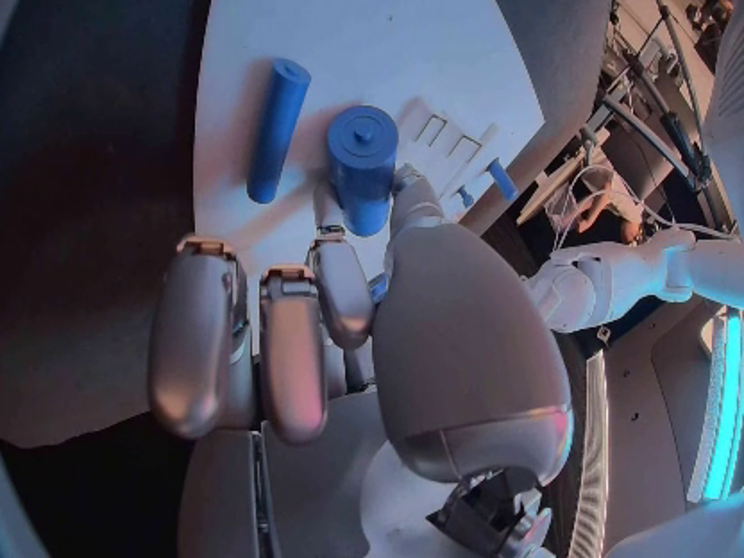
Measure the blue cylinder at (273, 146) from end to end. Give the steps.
Physical size ≈ 4.9 cm
Edges: (260, 202), (293, 63)
Size in the image = √((293 - 260)² + (202 - 63)²) = 143 px
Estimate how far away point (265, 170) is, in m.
0.088
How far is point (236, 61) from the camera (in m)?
0.064
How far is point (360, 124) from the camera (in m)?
0.104
